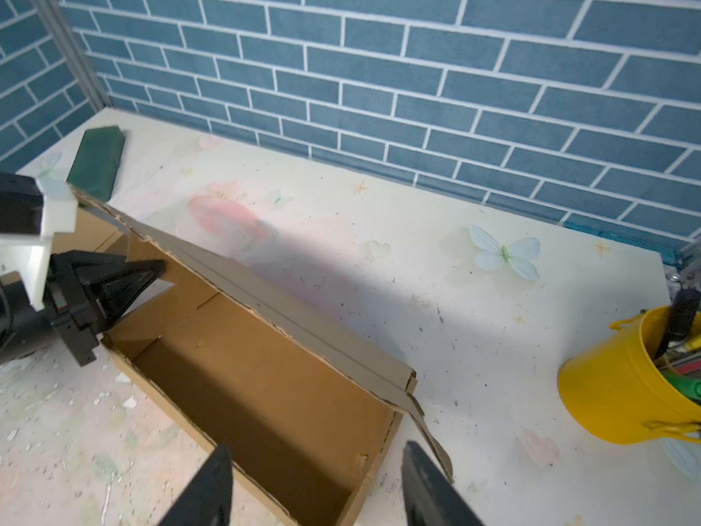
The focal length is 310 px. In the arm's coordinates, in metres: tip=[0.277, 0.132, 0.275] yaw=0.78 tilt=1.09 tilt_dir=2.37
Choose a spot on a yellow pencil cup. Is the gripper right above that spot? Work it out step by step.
Yellow pencil cup: pixel (620, 398)
Spot straight below the gripper: (319, 502)
Error right in the image ≈ 0.287 m
Error up in the image ≈ 0.072 m
Image right, in the arm's axes = (cos(yaw), sin(yaw)) = (cos(0.78), sin(0.78)) = (0.711, 0.703)
Image up, in the arm's axes = (-sin(yaw), cos(yaw)) = (-0.703, 0.711)
Move = error right · image right + error up · image up = 0.287 · (0.711, 0.703) + 0.072 · (-0.703, 0.711) = (0.153, 0.253) m
New position = tip + move = (0.277, 0.132) + (0.153, 0.253) = (0.430, 0.385) m
Length of the move = √(0.153² + 0.253²) = 0.296 m
Lined up (within 0.02 m)? 0.296 ≥ 0.02, so no
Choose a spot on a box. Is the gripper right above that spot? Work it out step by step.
Box: pixel (269, 382)
Spot straight below the gripper: (319, 502)
Error right in the image ≈ -0.054 m
Error up in the image ≈ 0.110 m
Image right, in the arm's axes = (cos(yaw), sin(yaw)) = (cos(0.78), sin(0.78)) = (0.711, 0.703)
Image up, in the arm's axes = (-sin(yaw), cos(yaw)) = (-0.703, 0.711)
Move = error right · image right + error up · image up = -0.054 · (0.711, 0.703) + 0.110 · (-0.703, 0.711) = (-0.116, 0.040) m
New position = tip + move = (0.277, 0.132) + (-0.116, 0.040) = (0.161, 0.172) m
Length of the move = √((-0.116)² + 0.040²) = 0.123 m
Lined up (within 0.02 m)? 0.123 ≥ 0.02, so no
